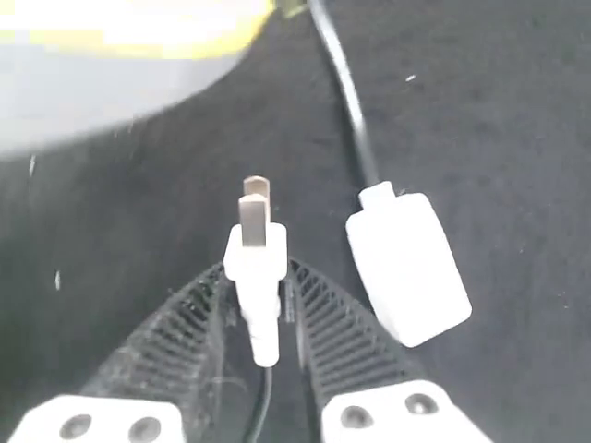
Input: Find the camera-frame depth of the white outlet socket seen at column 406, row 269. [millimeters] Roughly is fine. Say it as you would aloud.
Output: One hundred forty-five millimetres.
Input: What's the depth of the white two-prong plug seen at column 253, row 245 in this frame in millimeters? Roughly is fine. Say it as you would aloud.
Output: One hundred seven millimetres.
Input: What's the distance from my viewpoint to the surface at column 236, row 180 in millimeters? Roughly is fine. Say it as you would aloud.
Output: One hundred fifty-six millimetres.
